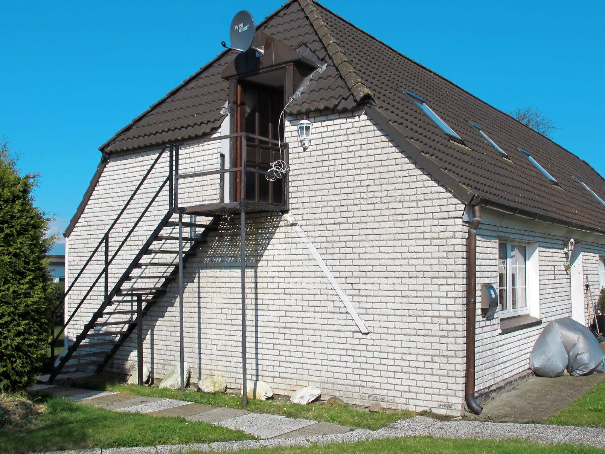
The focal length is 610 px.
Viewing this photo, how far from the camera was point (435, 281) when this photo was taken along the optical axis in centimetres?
813

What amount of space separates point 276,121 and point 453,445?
6.73 m

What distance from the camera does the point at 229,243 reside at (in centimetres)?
1059

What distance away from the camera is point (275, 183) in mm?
10182

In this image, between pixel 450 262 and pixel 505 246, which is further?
pixel 505 246

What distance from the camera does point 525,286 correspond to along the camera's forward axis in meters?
10.7

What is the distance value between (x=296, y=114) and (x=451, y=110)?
5109 mm

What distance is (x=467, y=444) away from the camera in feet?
21.2

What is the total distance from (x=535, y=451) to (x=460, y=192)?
326 centimetres

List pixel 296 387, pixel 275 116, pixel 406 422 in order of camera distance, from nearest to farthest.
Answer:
pixel 406 422 < pixel 296 387 < pixel 275 116

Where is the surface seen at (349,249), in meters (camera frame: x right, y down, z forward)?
(0.70, 0.34, 9.01)

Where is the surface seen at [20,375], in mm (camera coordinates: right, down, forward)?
(-3935, 2066, 8840)

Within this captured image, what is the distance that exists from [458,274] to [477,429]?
6.32 feet

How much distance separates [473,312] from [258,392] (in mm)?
3581

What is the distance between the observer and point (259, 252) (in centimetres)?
1007

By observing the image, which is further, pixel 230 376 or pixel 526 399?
pixel 230 376

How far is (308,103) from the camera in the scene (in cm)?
958

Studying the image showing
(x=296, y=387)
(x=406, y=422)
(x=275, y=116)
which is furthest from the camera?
(x=275, y=116)

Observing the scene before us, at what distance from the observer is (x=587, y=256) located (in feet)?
45.1

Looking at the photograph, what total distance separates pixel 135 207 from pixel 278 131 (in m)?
3.89

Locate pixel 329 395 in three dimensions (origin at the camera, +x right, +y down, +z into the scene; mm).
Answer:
(392, 2442, 8978)

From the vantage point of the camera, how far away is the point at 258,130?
35.3 feet

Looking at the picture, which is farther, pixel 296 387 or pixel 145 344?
pixel 145 344
